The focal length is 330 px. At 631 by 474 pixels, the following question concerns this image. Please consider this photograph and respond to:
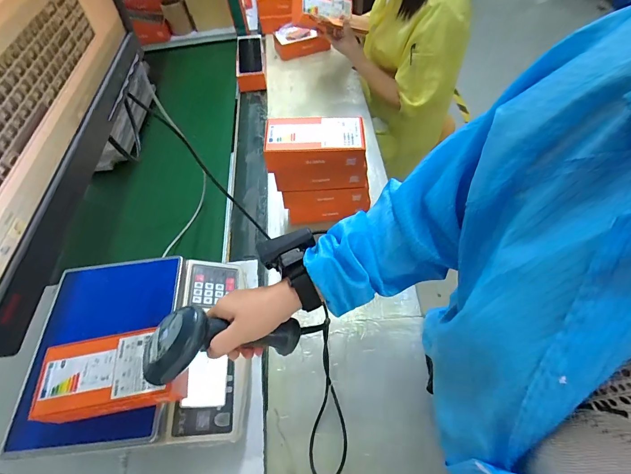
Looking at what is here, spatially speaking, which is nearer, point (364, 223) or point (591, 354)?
point (591, 354)

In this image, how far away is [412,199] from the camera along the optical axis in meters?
0.369

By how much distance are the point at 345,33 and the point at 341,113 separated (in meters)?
0.225

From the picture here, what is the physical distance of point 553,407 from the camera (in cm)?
20.6

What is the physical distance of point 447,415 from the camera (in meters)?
0.370

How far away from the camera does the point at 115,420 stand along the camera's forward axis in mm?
470

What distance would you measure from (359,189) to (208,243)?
0.455 meters

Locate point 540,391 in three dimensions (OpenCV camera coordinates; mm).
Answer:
(143, 98, 213)

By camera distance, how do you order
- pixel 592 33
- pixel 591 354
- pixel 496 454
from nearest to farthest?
1. pixel 591 354
2. pixel 592 33
3. pixel 496 454

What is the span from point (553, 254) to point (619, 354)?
0.061 m

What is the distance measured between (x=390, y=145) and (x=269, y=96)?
1.417 feet

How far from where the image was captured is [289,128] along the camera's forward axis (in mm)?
619

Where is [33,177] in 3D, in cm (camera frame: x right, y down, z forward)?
(-19.6, -4.1, 23.3)

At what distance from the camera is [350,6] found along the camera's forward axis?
1.048m

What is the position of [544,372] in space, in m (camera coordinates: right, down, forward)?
(0.143, 0.085, 0.210)

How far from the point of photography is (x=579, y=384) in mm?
193

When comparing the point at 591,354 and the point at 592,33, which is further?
the point at 592,33

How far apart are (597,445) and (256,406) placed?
18.72 inches

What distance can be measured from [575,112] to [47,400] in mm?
620

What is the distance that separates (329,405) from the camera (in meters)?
0.555

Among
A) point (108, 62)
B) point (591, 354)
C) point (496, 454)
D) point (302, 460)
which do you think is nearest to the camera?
point (591, 354)

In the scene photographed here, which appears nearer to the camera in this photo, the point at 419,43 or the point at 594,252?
the point at 594,252

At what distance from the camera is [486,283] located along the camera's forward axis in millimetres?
256
